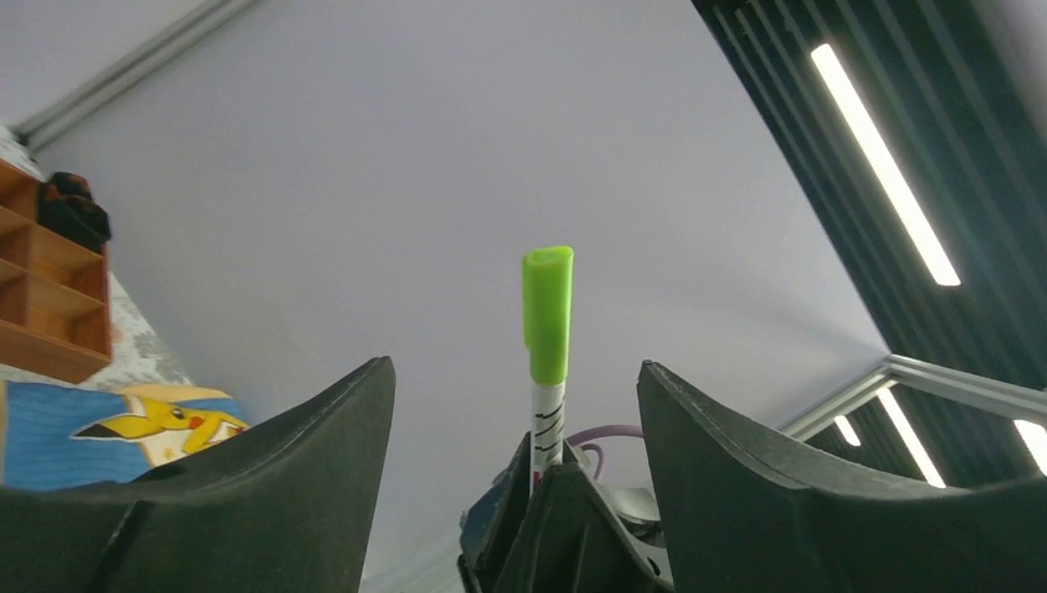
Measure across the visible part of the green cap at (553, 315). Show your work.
True span ≈ 1.2 cm
Opposite edges: (524, 315), (569, 315)
Span in the image = 569 - 524 = 45 px
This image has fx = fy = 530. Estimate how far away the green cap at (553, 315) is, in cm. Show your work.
Depth = focal length * true span / span in the image = 530 * 1.2 / 45 = 14.1 cm
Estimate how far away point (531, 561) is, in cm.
17.9
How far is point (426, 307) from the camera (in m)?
0.846
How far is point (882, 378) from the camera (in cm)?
85.2
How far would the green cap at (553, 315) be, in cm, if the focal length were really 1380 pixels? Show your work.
Depth = focal length * true span / span in the image = 1380 * 1.2 / 45 = 36.8 cm
